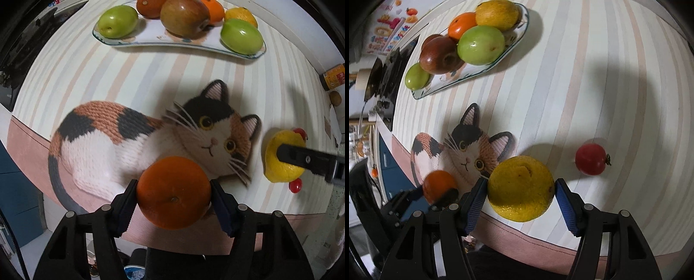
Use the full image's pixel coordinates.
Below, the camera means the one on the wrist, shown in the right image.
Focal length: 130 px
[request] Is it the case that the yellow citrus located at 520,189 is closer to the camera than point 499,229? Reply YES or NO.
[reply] YES
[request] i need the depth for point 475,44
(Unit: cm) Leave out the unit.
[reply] 10.3
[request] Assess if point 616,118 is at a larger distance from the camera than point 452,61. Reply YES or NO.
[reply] NO
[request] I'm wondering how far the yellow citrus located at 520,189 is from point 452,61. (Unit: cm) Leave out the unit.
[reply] 18.0
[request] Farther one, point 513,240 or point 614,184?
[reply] point 513,240
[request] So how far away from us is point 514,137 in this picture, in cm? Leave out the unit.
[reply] 15.4
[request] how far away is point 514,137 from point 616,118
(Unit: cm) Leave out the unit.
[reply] 11.9
